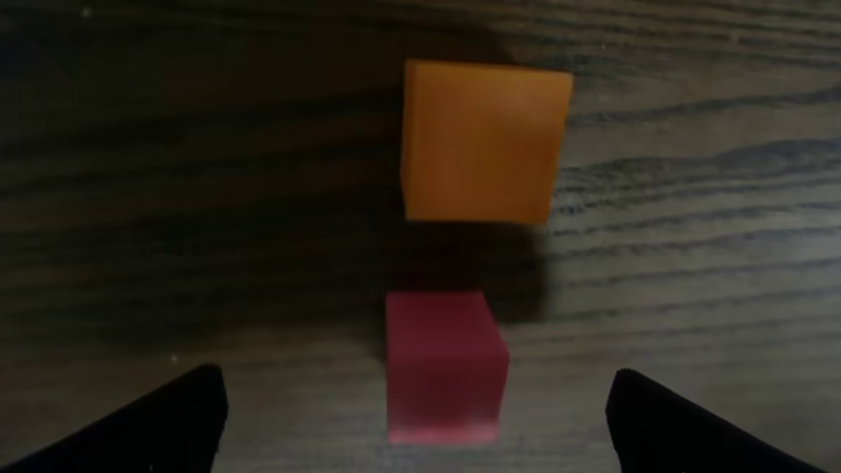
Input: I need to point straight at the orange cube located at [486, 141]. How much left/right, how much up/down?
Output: 0.5 in to the right / 2.3 in up
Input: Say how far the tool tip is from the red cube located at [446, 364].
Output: Around 0.6 in
